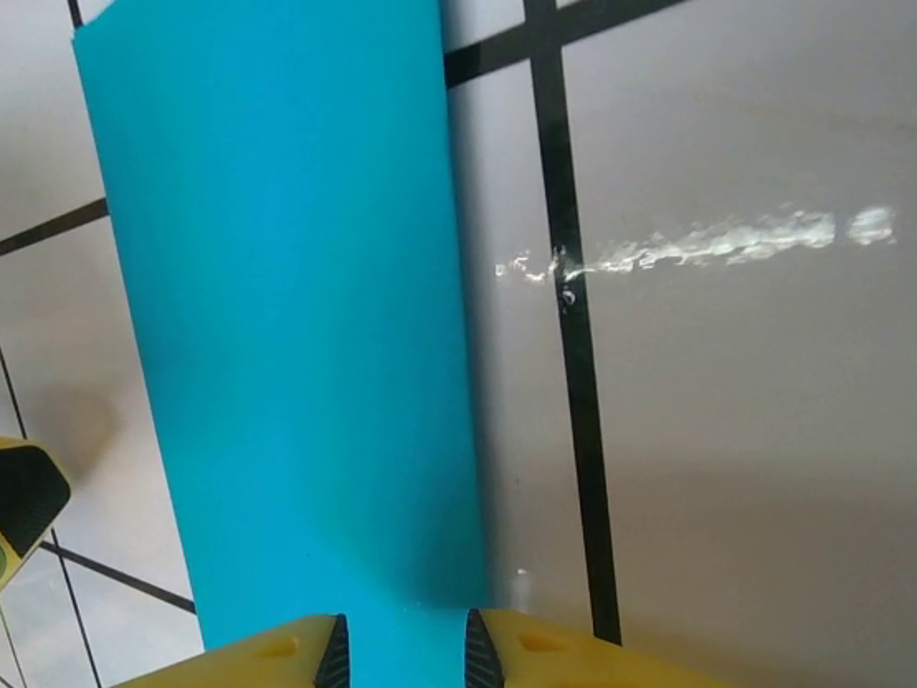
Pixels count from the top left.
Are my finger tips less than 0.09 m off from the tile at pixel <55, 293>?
Nope
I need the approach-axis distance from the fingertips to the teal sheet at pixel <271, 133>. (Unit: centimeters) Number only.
4.2
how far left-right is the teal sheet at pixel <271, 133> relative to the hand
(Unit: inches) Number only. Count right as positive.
-0.8
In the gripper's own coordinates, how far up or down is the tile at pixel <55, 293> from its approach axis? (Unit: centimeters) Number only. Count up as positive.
2.2
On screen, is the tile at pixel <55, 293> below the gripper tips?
Nope
